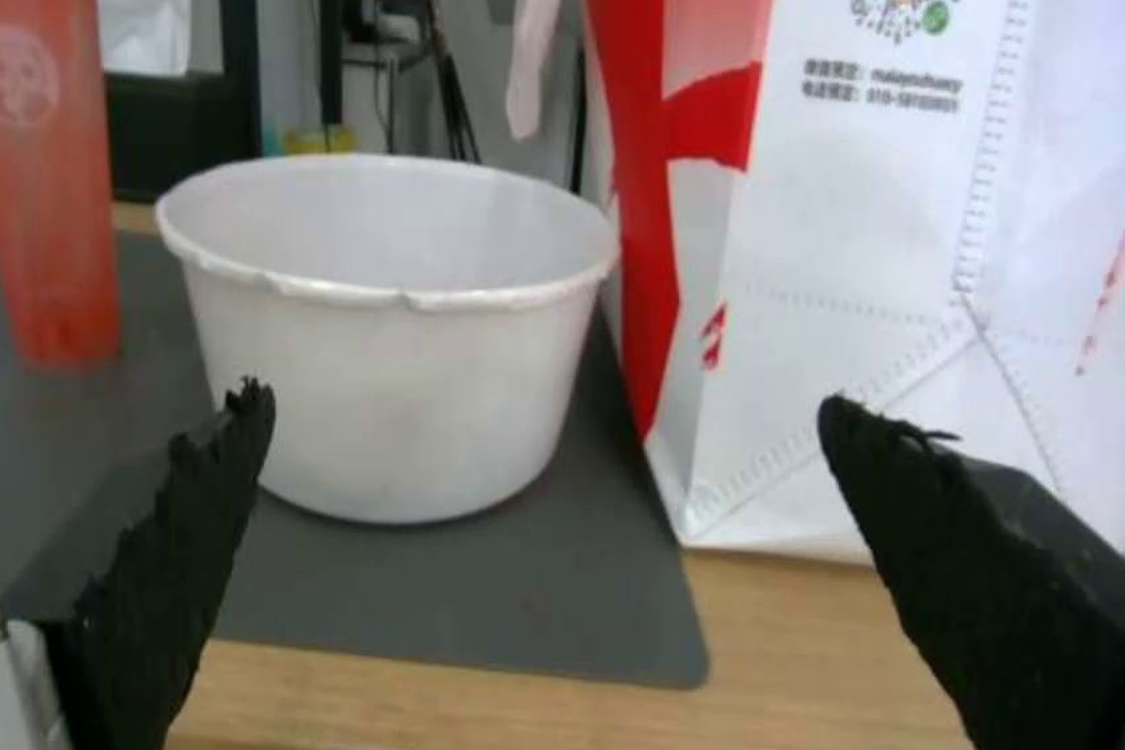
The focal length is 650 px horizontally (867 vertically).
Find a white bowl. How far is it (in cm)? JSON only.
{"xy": [389, 329], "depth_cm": 25.2}
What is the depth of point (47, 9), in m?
0.330
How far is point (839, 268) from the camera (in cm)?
25.5
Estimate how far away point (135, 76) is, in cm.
65.5
